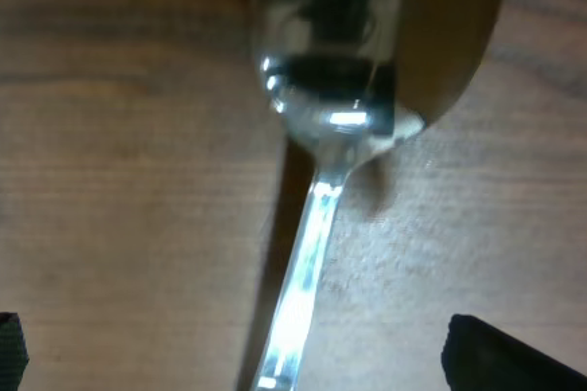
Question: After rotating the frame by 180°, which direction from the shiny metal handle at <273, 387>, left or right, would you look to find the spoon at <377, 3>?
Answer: left

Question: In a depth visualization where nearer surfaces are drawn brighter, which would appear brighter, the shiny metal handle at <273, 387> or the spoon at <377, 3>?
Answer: the spoon

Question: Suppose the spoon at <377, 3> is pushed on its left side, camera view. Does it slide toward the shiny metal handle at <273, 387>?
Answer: no

